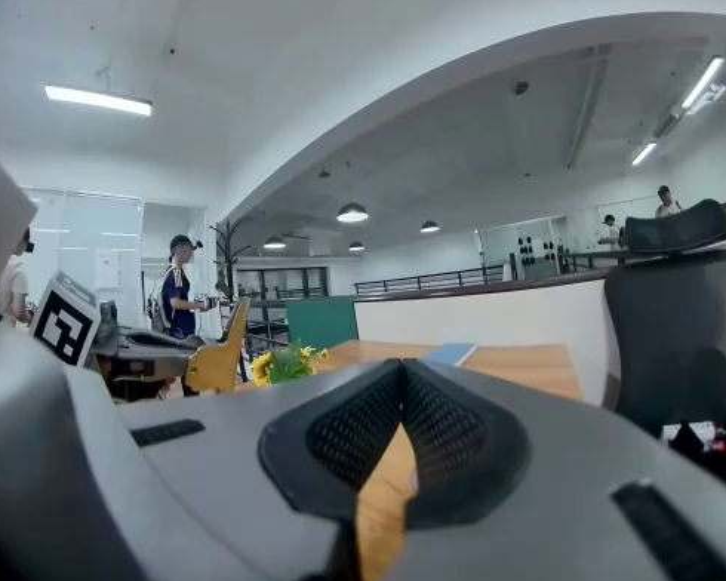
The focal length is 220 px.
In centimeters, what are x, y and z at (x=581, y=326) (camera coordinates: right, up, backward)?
(72.4, -16.0, -54.9)

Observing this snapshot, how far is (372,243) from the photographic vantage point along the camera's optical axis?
5.981 m

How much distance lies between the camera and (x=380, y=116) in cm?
116.3

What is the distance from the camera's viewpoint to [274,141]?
1.861m

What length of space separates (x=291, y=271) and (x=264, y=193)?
3243 mm

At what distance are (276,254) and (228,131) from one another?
287.5cm

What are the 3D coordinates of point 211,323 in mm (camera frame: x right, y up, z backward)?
(-2197, -536, -3054)

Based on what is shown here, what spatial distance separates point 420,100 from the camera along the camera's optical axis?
0.997 m

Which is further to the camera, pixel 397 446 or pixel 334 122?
pixel 334 122

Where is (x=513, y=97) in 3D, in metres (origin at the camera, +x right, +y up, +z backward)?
(2.027, 2.648, -1.920)

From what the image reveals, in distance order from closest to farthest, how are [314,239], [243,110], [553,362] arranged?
1. [553,362]
2. [243,110]
3. [314,239]

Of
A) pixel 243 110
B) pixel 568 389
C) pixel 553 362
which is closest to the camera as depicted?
pixel 568 389

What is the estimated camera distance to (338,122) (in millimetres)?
1245

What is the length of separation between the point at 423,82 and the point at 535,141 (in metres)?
3.832

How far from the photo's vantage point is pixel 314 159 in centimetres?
166.2

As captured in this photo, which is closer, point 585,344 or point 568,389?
point 568,389

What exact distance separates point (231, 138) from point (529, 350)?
4284 millimetres

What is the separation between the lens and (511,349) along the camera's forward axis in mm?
694

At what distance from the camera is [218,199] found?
2.970m

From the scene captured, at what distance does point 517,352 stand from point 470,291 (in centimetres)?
28.9

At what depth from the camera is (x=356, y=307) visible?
120.1 centimetres

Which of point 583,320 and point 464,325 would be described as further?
point 464,325

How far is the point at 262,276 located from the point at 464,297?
5.019 metres
